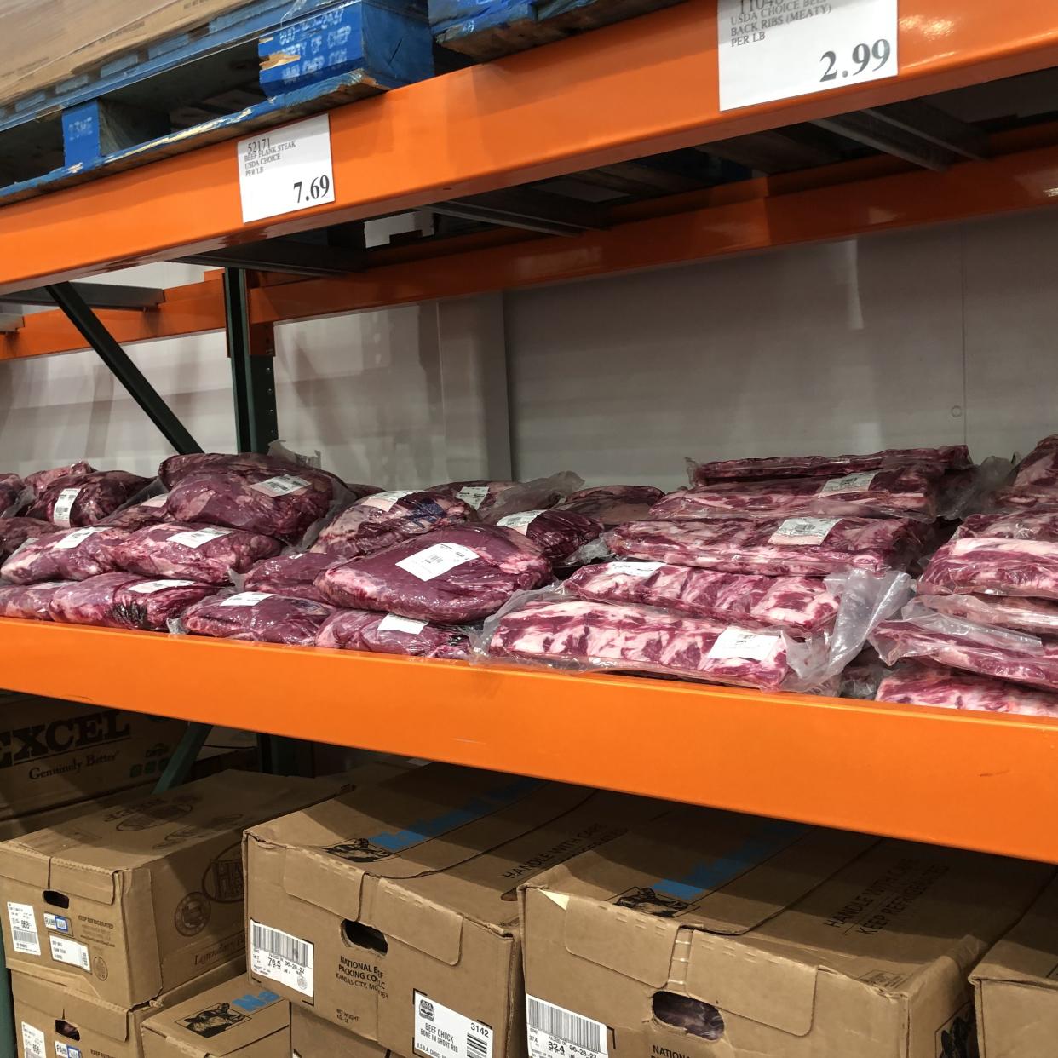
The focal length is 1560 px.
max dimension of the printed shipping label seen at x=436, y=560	0.11 m.
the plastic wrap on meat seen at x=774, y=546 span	0.42 m.
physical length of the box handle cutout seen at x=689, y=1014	0.09 m.
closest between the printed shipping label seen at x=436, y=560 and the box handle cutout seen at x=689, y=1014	The box handle cutout.
